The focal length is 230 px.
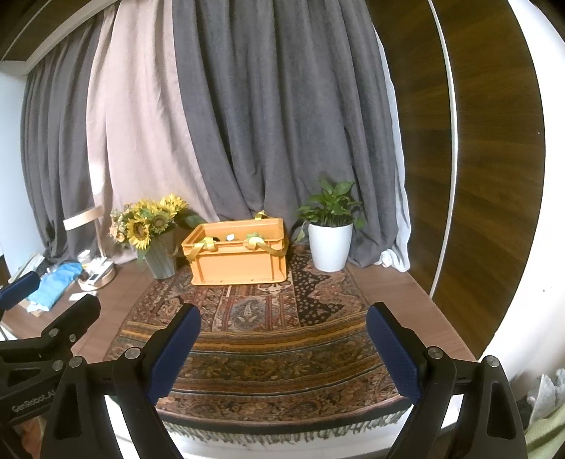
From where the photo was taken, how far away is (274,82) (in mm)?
595

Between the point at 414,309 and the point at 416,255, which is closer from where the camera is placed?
the point at 414,309

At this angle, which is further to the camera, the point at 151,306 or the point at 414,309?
the point at 151,306

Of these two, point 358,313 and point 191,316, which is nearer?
point 191,316

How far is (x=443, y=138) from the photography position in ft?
1.375

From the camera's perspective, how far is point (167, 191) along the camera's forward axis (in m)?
0.763

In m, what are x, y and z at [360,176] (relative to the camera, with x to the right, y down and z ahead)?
(0.228, -0.158, 0.631)

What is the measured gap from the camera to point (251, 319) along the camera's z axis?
0.513 m

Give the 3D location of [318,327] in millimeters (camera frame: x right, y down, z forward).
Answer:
(82, 218, 475)

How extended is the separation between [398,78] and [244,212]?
703mm

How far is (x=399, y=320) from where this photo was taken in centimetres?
46.4

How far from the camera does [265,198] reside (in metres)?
0.762

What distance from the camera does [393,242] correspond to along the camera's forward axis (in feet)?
2.237

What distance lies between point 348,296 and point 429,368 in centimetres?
54.7

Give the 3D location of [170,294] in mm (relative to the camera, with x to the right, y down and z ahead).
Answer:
(-342, 194, 618)

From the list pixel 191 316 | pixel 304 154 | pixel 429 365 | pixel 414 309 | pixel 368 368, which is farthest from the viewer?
pixel 304 154

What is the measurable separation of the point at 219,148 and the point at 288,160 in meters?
0.229

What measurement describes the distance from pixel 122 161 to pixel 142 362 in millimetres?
881

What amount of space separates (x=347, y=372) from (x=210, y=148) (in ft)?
2.380

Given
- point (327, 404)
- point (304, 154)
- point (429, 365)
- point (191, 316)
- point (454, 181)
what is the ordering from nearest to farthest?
point (429, 365) → point (191, 316) → point (327, 404) → point (454, 181) → point (304, 154)

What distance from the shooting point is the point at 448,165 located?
0.421 metres

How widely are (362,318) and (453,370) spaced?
0.478 metres

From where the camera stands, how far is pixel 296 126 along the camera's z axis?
70.4 centimetres
